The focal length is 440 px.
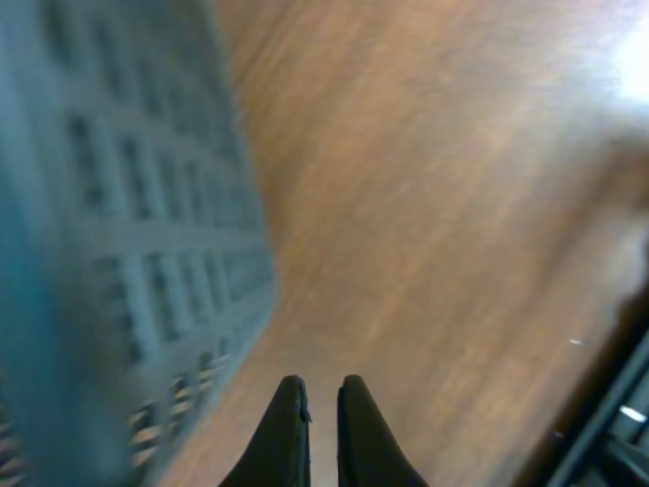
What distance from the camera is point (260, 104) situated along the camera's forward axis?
34.2 centimetres

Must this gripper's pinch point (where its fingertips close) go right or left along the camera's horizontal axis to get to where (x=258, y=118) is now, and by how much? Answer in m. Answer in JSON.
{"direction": "left", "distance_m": 0.053}

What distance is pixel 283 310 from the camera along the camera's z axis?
0.343 metres

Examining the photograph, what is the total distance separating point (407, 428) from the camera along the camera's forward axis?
1.081 ft

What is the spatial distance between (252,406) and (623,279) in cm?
29.3

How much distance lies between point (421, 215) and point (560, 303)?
0.387ft

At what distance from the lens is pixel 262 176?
0.343 meters

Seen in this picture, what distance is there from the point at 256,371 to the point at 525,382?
203 millimetres

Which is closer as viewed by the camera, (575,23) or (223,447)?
(575,23)

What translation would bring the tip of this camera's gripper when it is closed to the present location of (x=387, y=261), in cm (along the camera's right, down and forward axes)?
(4.5, -2.0, 23.4)

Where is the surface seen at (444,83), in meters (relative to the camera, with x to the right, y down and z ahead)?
(0.088, -0.117, 0.318)

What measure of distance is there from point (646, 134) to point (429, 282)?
183mm

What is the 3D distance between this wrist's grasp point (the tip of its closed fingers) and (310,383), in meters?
0.258

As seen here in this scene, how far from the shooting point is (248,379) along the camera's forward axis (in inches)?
13.77

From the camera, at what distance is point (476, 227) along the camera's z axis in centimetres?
31.7

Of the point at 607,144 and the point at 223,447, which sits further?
the point at 223,447

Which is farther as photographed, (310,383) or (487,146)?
(310,383)

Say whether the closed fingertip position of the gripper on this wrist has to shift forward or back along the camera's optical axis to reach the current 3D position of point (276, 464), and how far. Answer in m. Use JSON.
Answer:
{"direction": "back", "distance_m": 0.036}

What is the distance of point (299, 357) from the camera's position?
34.2cm

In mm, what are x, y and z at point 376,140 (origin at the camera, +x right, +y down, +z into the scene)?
(39, -77, 328)

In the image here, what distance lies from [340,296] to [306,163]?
105mm

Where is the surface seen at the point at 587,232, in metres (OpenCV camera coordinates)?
(0.187, -0.008, 0.304)

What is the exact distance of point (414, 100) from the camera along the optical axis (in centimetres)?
32.2

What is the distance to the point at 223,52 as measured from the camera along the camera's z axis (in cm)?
34.5

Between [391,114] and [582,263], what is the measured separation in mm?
175
